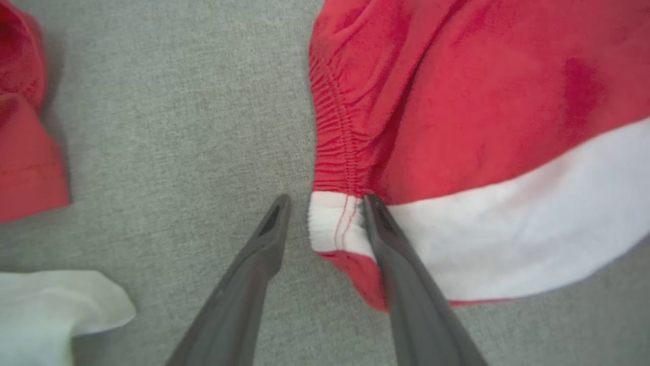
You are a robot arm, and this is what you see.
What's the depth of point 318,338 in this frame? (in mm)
91
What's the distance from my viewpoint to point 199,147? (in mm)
100
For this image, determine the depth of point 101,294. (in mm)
78
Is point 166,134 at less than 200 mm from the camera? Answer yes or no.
Yes
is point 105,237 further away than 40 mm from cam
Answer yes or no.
Yes
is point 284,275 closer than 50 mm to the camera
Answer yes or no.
No
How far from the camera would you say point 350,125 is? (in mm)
101
